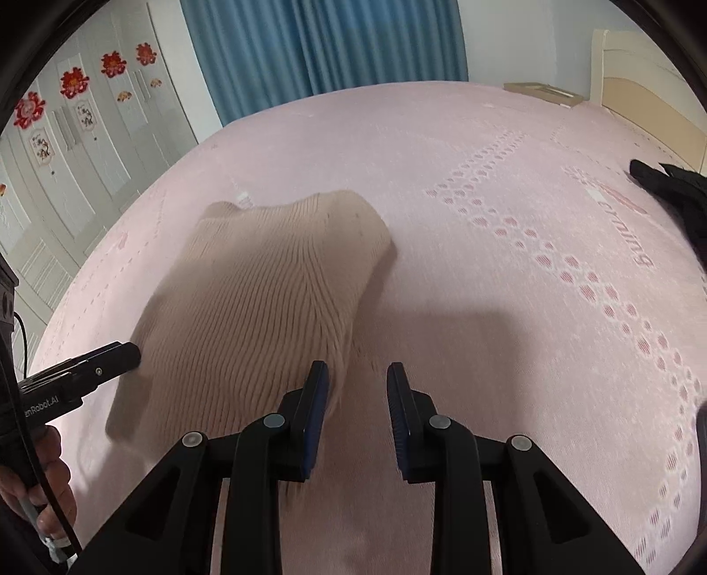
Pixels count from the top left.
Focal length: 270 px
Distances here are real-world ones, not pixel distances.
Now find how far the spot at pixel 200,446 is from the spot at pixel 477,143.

51 cm

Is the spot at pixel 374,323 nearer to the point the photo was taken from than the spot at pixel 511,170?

yes

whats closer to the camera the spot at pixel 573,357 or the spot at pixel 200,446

the spot at pixel 200,446

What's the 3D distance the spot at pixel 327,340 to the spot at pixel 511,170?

36 cm

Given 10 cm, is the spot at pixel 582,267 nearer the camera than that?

no

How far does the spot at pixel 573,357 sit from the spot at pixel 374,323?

15 cm

